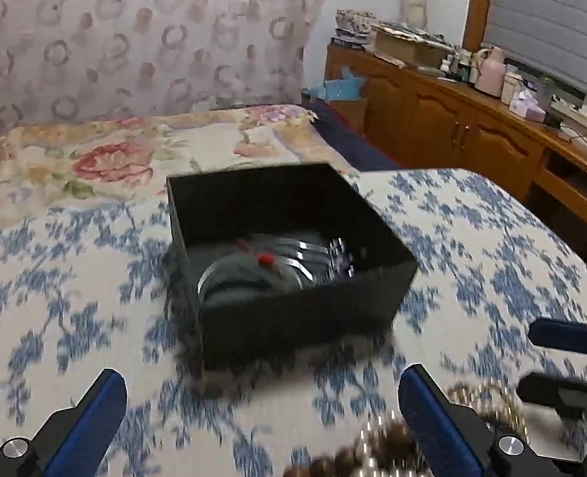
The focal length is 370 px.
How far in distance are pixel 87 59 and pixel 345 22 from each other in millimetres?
1534

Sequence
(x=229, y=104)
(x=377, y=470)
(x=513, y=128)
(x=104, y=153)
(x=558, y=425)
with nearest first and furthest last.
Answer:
(x=377, y=470)
(x=558, y=425)
(x=104, y=153)
(x=513, y=128)
(x=229, y=104)

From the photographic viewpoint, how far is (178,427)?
0.16m

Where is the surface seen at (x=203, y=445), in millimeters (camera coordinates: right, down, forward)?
(-44, 103, 158)

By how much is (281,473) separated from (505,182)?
144.8 centimetres

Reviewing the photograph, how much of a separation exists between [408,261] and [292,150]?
993 mm

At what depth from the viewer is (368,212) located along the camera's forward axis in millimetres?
247

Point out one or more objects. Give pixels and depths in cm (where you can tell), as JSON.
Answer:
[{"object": "pale green bangle", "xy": [241, 276]}, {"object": "table", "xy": [38, 342], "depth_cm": 18.5}]

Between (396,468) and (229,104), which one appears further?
(229,104)

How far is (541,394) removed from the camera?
0.13 metres

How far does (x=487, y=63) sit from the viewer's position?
1.41m

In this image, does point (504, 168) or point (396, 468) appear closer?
point (396, 468)

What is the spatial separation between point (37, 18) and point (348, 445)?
2.13m

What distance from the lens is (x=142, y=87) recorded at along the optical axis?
179.6 centimetres

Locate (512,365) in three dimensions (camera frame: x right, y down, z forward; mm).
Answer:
(161, 87, 220)

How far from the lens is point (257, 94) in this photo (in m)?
2.11

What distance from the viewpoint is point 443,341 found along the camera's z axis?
0.23m

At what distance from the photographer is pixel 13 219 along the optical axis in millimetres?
674
